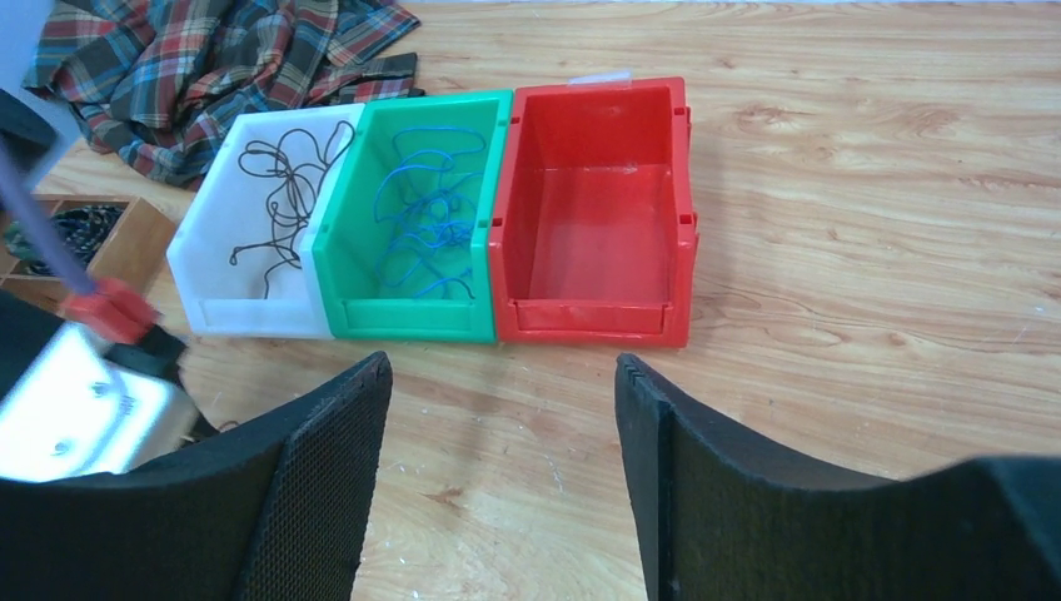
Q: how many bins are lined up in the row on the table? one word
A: three
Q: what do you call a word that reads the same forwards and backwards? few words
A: a palindrome
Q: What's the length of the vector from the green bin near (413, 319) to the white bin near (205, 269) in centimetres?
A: It's about 17.8 cm.
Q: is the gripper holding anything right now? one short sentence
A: No, the jaws are open with nothing between them.
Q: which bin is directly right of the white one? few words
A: the green bin
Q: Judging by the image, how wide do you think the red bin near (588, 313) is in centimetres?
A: Just about 12.0 cm.
